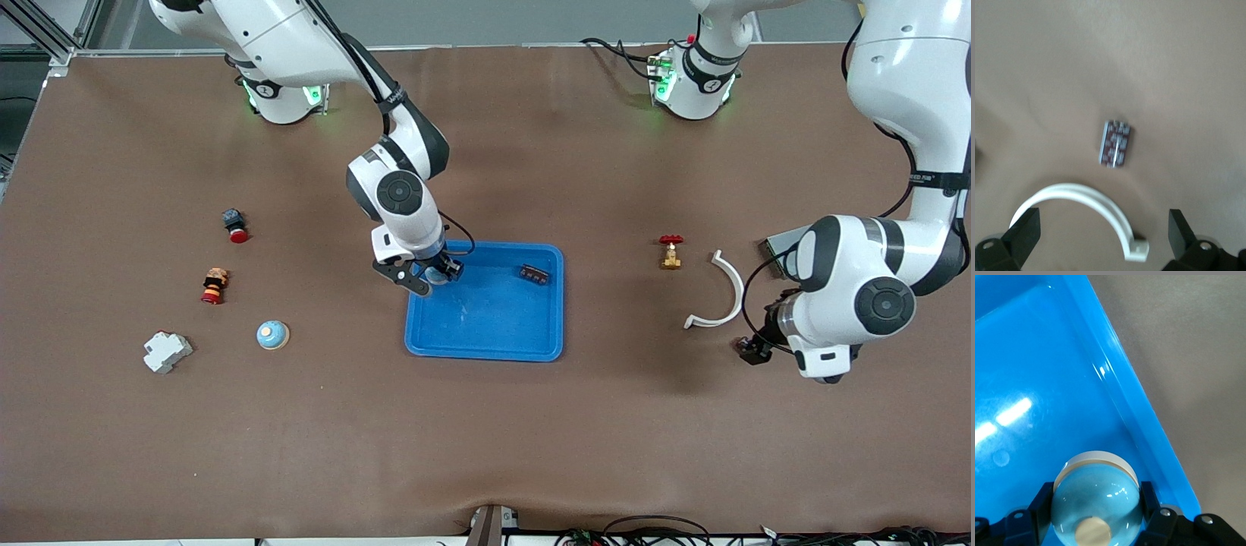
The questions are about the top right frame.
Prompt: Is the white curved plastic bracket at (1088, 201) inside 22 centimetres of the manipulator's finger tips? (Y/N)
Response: Y

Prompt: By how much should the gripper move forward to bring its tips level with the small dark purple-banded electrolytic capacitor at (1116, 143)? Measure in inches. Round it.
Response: 3 inches

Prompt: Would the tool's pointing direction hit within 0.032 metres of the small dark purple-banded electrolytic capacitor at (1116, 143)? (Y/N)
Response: N

